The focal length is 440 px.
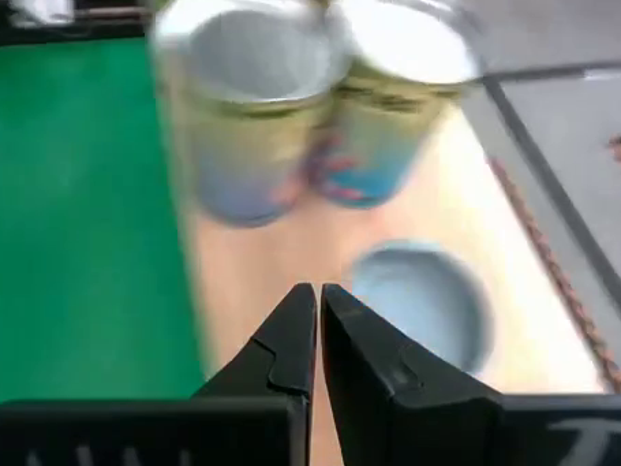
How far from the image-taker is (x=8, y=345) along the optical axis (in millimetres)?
320

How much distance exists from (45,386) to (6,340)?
0.048 m

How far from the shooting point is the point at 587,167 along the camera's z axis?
169.9 cm

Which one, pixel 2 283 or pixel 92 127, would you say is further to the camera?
pixel 92 127

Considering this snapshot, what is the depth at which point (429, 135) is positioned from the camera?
21.4cm

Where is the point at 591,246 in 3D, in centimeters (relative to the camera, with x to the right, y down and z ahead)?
(93.2, 4.5, 152.9)

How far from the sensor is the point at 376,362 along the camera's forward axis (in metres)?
0.068

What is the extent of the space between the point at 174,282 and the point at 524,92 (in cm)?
187.8

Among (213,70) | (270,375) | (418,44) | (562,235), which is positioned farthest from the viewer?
(562,235)

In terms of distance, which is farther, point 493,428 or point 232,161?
point 232,161

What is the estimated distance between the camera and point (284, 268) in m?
0.236

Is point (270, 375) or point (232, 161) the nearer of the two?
point (270, 375)

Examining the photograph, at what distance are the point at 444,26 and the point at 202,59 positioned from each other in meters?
0.110

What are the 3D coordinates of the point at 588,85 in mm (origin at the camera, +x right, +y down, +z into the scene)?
(1173, -623, 1935)

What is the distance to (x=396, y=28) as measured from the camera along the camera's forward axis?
7.61 inches

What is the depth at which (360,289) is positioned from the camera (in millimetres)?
238

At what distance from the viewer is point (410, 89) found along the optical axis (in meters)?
0.185

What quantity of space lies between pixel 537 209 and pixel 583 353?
146.7cm

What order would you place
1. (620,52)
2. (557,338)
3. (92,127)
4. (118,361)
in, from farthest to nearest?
1. (620,52)
2. (92,127)
3. (118,361)
4. (557,338)

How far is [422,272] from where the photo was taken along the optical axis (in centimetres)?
24.9

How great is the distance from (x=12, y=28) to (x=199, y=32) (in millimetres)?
412

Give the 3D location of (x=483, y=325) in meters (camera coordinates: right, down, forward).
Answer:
(0.091, 0.049, 0.241)

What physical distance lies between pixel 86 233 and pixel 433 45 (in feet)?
1.038
